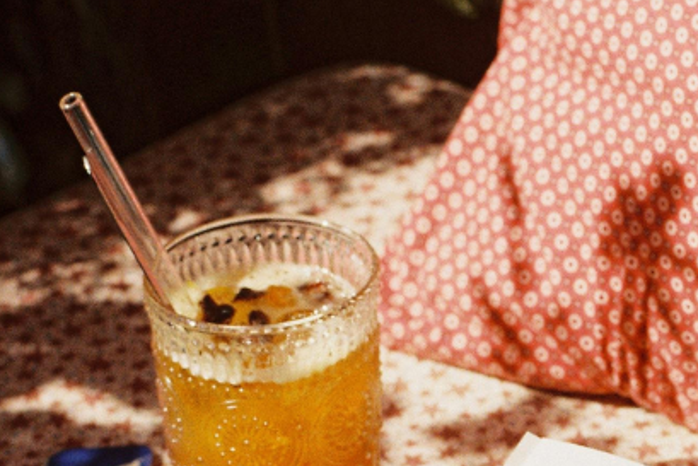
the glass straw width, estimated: 9 millimetres.
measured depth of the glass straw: 607 millimetres.
